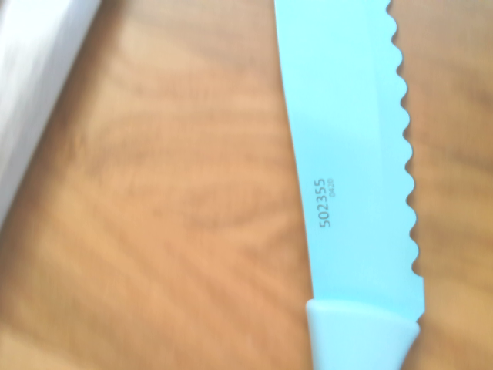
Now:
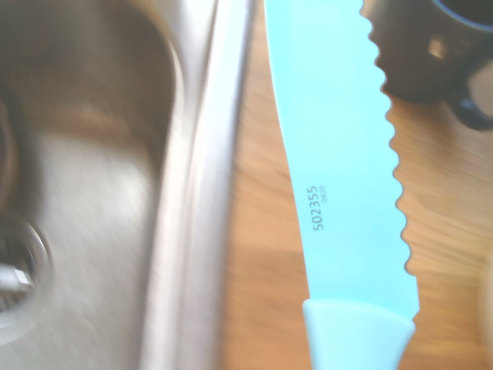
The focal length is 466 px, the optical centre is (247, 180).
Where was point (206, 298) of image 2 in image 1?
out of view
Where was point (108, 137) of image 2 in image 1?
out of view
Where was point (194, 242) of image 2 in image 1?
out of view
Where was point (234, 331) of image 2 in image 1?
out of view
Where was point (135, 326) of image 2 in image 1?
out of view
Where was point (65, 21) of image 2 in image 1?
out of view
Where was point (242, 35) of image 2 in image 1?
out of view
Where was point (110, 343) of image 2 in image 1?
out of view
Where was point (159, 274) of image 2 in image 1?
out of view
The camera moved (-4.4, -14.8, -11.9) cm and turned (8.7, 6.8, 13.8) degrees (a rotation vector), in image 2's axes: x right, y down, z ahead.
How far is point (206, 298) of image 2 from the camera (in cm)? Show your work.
Same point in image 1: out of view, so can't triangulate
Estimated depth ≈ 28.5 cm
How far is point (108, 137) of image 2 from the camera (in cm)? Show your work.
Same point in image 1: out of view, so can't triangulate
Estimated depth ≈ 30.0 cm
